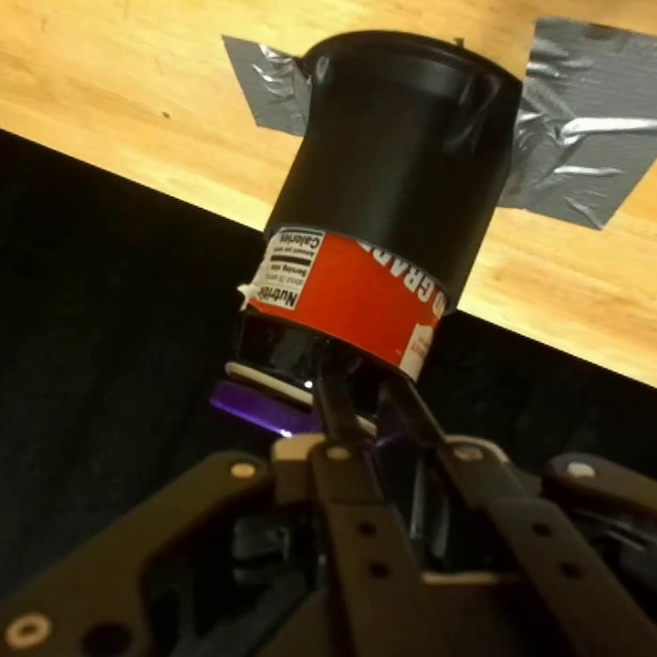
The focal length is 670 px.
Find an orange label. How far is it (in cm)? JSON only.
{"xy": [333, 284], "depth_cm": 23.0}
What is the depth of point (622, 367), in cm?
45.5
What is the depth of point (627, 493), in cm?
11.3
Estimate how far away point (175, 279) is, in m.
0.78
